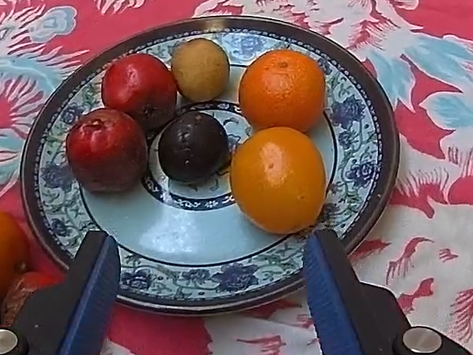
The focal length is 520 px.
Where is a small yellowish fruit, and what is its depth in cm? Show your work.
Pixel: (201, 68)
Endpoints: (189, 40), (214, 99)
Span in the image = √((214 - 189)² + (99 - 40)²) = 64 px
True span ≈ 2.7 cm
Depth = focal length × true span / span in the image = 520 × 2.7 / 64 = 21.9 cm
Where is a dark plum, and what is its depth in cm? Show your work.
Pixel: (194, 146)
Endpoints: (162, 168), (223, 128)
Span in the image = √((223 - 162)² + (168 - 128)²) = 73 px
True span ≈ 2.7 cm
Depth = focal length × true span / span in the image = 520 × 2.7 / 73 = 19.2 cm
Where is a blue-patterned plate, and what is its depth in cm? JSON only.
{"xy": [213, 277], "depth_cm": 16.5}
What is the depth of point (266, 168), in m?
0.16
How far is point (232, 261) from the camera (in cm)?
17.0
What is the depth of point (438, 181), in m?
0.18
